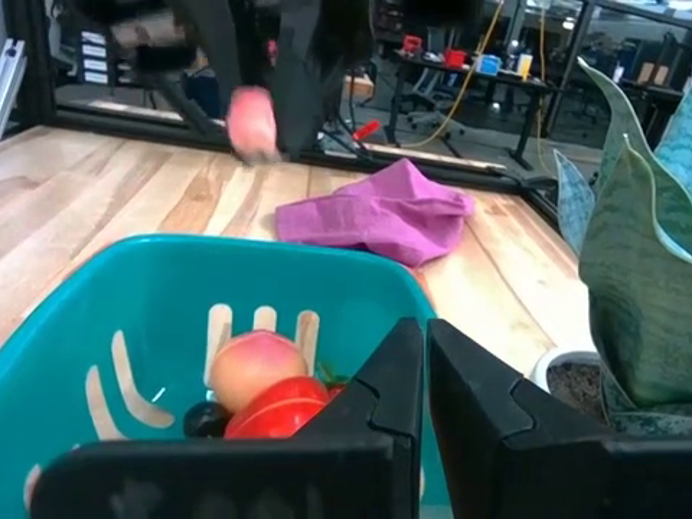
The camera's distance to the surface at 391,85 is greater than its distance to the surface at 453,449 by four hundred eight centimetres.
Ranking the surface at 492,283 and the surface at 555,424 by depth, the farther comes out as the surface at 492,283.
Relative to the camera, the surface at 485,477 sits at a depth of six centimetres.
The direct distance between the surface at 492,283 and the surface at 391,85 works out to four hundred one centimetres.
